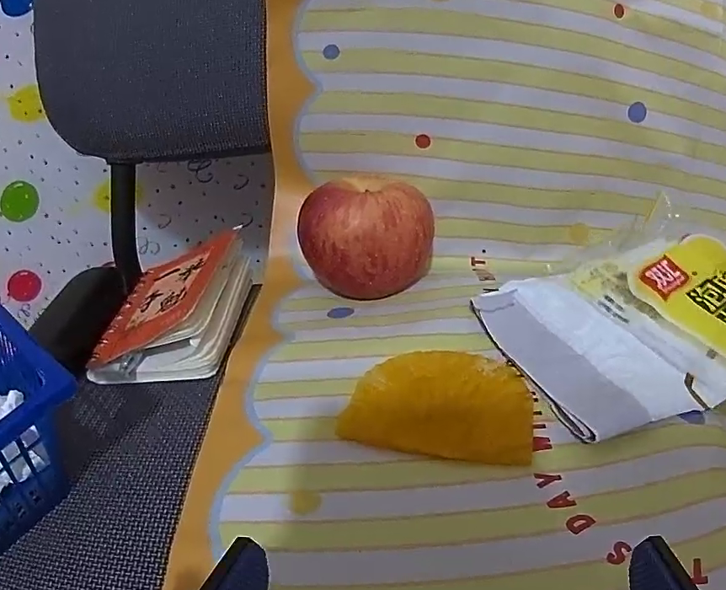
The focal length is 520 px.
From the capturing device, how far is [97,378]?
0.822 ft

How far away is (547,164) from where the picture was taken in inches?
12.44

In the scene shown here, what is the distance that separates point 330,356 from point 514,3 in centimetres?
23.0

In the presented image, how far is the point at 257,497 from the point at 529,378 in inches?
4.94

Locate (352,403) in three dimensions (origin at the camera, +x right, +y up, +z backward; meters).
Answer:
(-0.005, -0.045, -0.217)

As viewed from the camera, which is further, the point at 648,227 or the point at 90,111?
the point at 648,227

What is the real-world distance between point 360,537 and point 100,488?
4.57 inches

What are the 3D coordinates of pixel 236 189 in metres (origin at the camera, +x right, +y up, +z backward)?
(-0.125, 0.107, -0.496)

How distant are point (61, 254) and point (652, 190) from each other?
549 mm

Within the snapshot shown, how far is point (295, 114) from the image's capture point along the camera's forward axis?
0.32 m

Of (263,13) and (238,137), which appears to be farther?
(238,137)

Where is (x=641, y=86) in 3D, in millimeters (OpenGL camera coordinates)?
(171, 146, -286)

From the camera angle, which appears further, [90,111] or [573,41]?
[90,111]

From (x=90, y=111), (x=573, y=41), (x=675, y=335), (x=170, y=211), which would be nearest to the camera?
(x=675, y=335)

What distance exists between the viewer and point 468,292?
0.30 metres

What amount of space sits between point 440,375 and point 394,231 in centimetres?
8.7

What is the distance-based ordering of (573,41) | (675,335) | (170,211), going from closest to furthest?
(675,335), (573,41), (170,211)

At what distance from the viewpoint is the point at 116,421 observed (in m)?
0.23

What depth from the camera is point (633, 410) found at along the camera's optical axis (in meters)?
0.19

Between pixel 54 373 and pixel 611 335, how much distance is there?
0.784 ft

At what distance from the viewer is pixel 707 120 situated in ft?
0.96

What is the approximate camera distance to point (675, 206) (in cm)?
32.8

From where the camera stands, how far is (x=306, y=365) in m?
0.25
